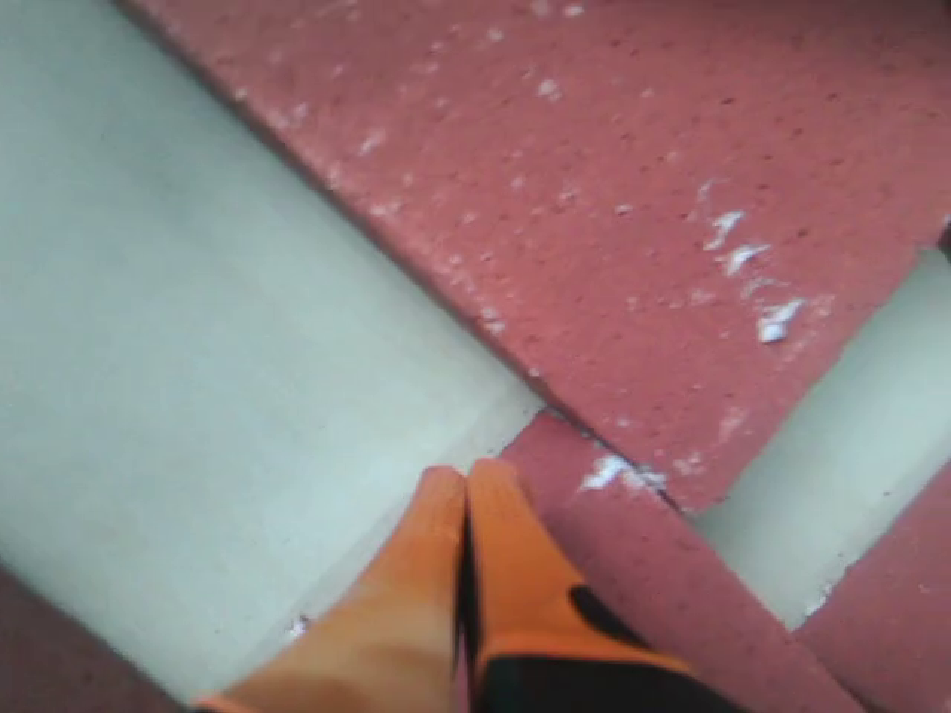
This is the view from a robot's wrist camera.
(1) where's the large brick at (x=639, y=178) from the tool tip, lateral vertical and depth
Use a full sentence.
Solution: To land the fingertips on the large brick at (x=639, y=178), translate the gripper 3.5 centimeters right, 4.8 centimeters up and 5.0 centimeters forward.
